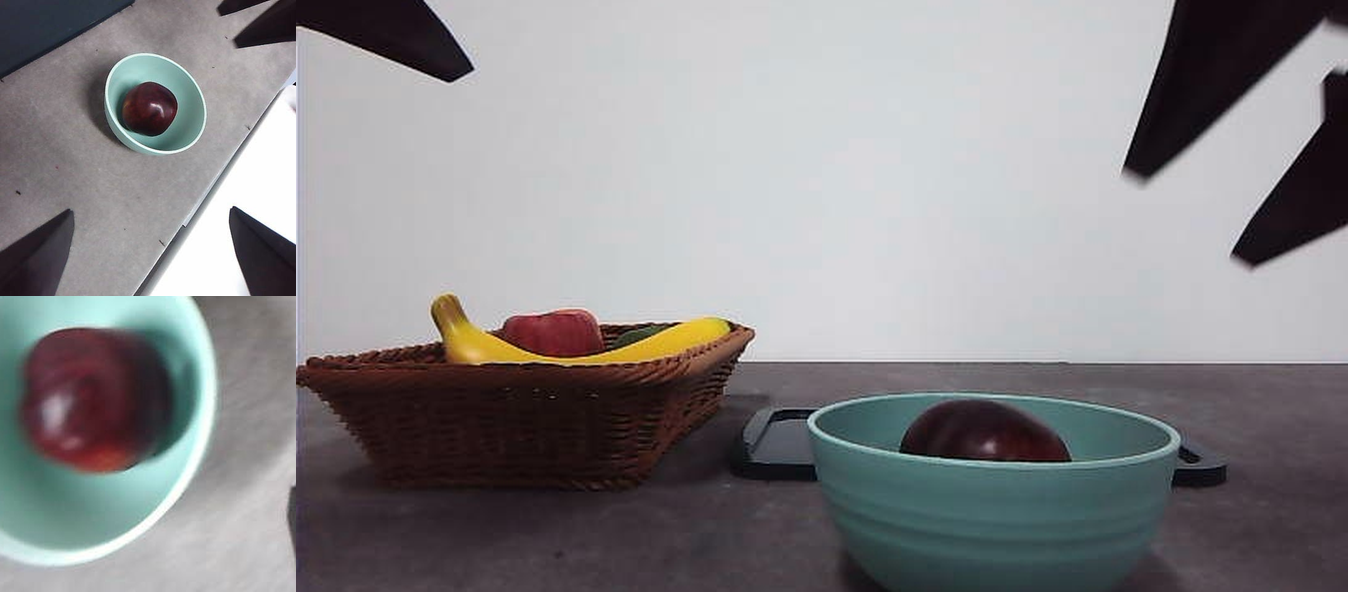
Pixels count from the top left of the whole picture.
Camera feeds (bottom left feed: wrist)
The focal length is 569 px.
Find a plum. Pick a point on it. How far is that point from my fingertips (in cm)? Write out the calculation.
Where the fingertips would meet: at (139, 504), depth ≈ 12.3 cm
Plum: at (95, 399), depth ≈ 21.1 cm
Ahead = object depth - fingertip depth = 21.1 - 12.3 = 8.8 cm
Right of the fingertips ≈ -1.6 cm
Down from the fingertips ≈ -1.8 cm
Total distance = √(ahead² + right² + down²) = √(8.8² + (-1.6)² + (-1.8)²) = 9.1 cm
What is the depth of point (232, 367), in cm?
25.1
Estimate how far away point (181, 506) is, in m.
0.249
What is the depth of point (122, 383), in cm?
21.6
